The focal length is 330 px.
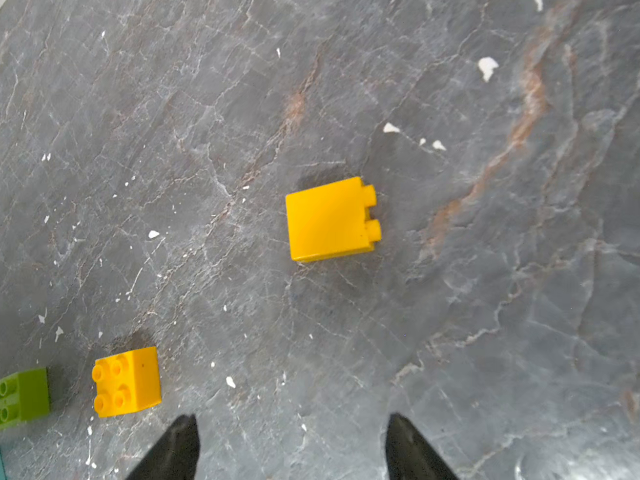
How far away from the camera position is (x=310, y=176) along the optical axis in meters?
0.181

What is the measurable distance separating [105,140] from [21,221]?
0.112 metres

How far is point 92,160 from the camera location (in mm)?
245

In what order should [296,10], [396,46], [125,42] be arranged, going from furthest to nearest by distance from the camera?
[125,42] → [296,10] → [396,46]

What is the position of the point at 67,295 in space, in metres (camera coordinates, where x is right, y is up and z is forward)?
(-0.193, -0.039, 0.234)

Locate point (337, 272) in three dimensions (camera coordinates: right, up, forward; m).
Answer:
(0.008, -0.016, 0.168)

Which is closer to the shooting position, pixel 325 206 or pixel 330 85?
pixel 325 206

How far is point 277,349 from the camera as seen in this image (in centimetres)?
17.3

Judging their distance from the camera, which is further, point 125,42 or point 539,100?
point 125,42

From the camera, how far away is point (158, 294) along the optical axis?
205 mm

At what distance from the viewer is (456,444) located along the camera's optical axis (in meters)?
0.141

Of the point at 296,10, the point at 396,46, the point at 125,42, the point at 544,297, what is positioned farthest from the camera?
the point at 125,42

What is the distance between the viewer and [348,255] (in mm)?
167

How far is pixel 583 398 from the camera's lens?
131 millimetres

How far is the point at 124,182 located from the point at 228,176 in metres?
0.091

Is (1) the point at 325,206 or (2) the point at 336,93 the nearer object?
(1) the point at 325,206

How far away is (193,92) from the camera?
21.8 cm

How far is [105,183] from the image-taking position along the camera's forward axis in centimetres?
23.6

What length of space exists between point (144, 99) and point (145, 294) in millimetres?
134

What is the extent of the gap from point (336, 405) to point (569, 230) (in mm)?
122

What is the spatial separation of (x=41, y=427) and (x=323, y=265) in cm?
24.4

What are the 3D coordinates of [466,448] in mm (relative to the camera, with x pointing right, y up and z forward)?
(60, -80, 140)

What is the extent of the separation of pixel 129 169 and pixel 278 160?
0.121 meters
